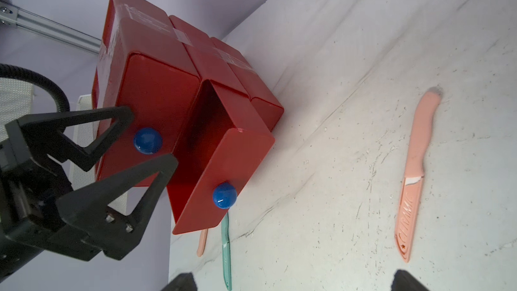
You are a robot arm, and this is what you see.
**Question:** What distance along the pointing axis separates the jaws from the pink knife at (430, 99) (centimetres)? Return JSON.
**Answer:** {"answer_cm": 16.9}

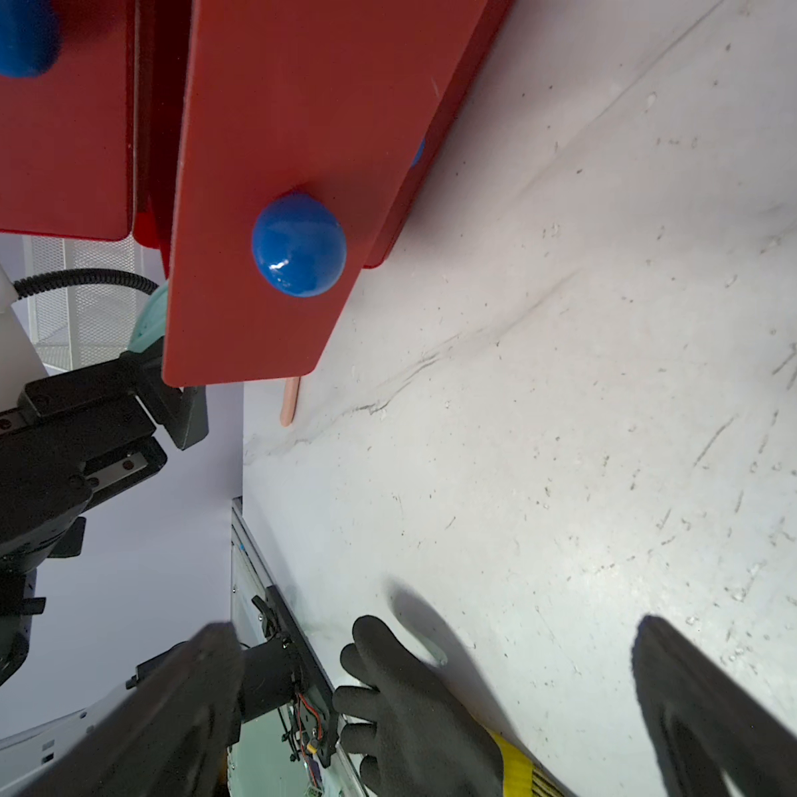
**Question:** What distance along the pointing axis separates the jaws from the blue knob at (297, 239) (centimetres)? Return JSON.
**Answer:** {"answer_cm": 9.2}

